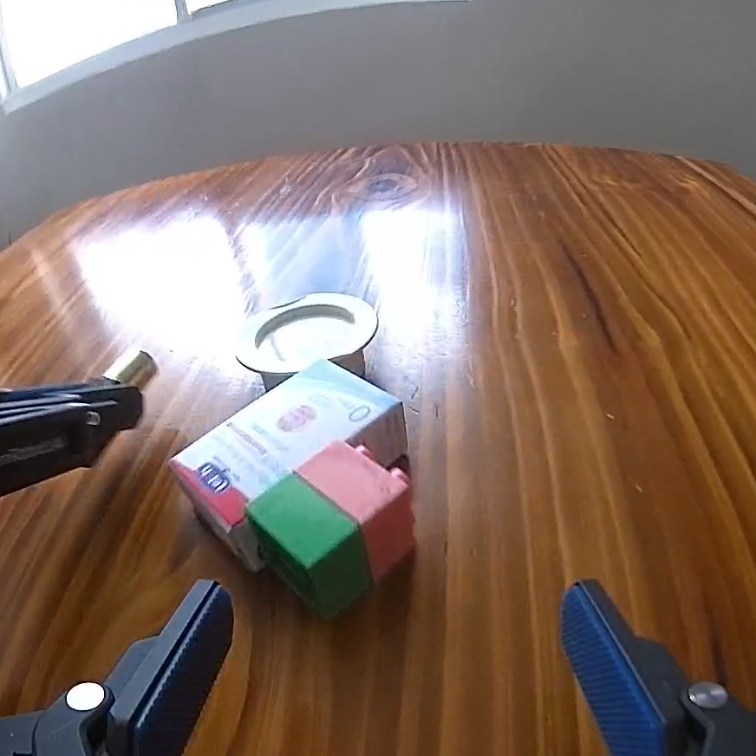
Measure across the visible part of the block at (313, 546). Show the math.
Actual span ≈ 4.2 cm
Opposite edges: (263, 493), (360, 595)
Span in pixels = √((360 - 263)² + (595 - 493)²) = 141 px
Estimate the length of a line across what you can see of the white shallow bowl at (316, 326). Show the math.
Actual span ≈ 6.3 cm
Opposite edges: (238, 348), (376, 329)
Span in pixels = √((376 - 238)² + (348 - 329)²) = 139 px
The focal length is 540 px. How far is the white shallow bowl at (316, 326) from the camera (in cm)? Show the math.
Depth = focal length × actual span / span in pixels = 540 × 6.3 / 139 = 24.5 cm
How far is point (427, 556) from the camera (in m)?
0.17
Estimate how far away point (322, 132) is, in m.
1.04
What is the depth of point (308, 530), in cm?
14.3
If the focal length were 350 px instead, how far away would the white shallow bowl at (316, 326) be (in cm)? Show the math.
Depth = focal length × actual span / span in pixels = 350 × 6.3 / 139 = 15.9 cm
